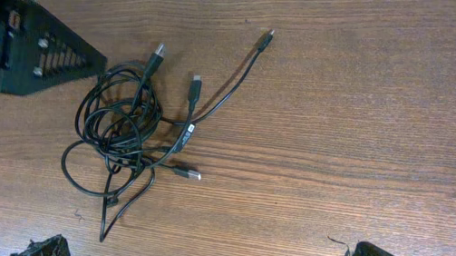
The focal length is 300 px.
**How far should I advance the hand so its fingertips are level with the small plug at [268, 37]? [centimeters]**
Still 27.9 cm.

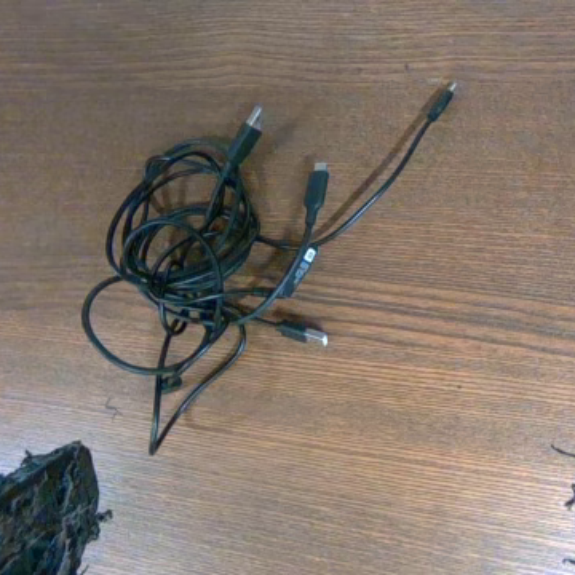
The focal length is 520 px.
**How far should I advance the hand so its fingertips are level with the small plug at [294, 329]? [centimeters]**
Still 20.8 cm.

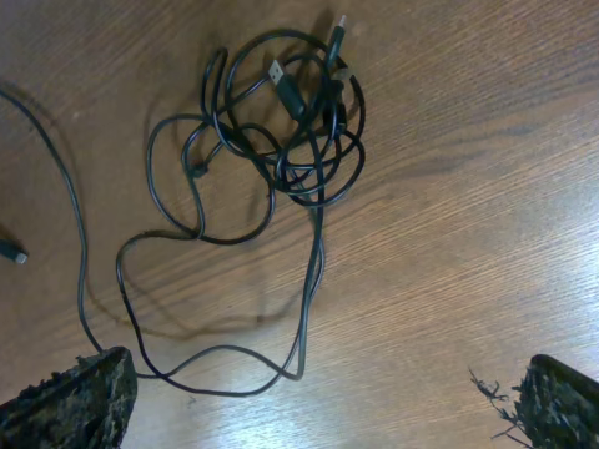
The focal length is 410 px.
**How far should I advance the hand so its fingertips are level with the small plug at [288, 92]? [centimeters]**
Still 20.8 cm.

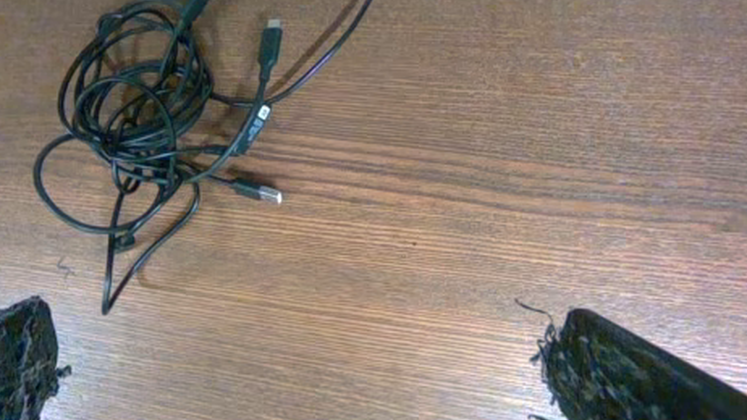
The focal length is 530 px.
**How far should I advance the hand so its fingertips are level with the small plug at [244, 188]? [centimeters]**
Still 21.0 cm.

